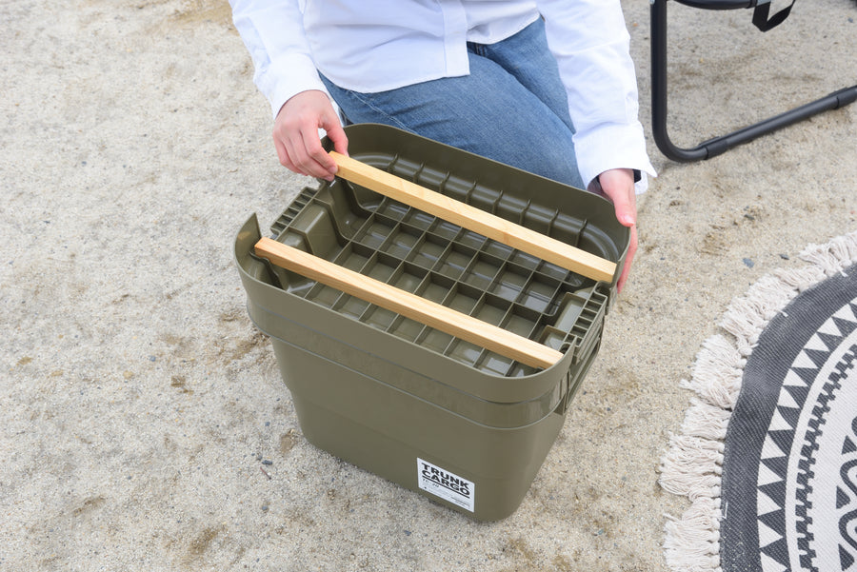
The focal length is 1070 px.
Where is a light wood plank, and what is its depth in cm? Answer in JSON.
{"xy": [409, 304], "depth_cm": 124.3}
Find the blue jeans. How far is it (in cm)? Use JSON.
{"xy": [486, 107], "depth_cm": 152.8}
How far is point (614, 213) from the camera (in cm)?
133.0
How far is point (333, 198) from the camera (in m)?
1.393
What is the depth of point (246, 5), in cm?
153.1
